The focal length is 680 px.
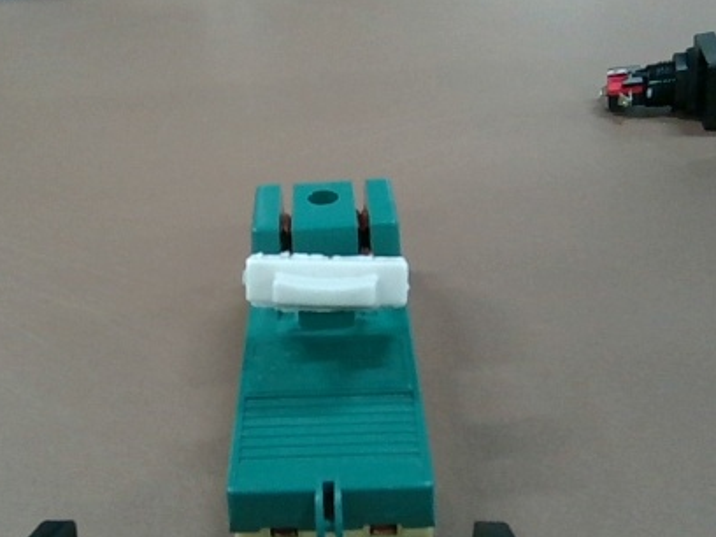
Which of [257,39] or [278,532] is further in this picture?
[257,39]

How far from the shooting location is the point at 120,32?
526 millimetres

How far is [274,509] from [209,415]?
61 mm

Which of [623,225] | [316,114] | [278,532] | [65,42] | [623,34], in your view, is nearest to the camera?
[278,532]

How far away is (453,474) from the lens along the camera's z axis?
0.567 feet

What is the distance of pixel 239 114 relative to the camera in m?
0.379

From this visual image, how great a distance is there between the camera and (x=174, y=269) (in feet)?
0.833

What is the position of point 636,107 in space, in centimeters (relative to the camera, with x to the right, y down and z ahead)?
(14.4, -8.3, 36.7)

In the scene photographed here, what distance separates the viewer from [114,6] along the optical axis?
1.949 ft

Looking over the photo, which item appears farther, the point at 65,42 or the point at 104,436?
the point at 65,42

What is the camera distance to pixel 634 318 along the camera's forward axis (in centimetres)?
22.4

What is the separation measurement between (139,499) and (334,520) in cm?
6.0

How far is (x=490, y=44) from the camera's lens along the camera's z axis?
1.535 ft

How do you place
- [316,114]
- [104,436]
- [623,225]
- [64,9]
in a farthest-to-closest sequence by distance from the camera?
[64,9] → [316,114] → [623,225] → [104,436]

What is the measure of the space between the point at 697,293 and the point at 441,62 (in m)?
0.256

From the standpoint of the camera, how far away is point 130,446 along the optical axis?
0.181 meters

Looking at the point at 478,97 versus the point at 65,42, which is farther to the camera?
the point at 65,42

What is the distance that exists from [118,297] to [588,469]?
16.5cm

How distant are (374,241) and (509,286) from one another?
7.5cm

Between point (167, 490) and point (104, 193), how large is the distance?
17.9cm

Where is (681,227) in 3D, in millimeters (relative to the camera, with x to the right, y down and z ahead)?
(125, -16, 271)

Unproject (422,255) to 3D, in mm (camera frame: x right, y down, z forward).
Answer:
(24, -5, 258)

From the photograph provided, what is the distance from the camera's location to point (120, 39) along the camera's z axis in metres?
0.512
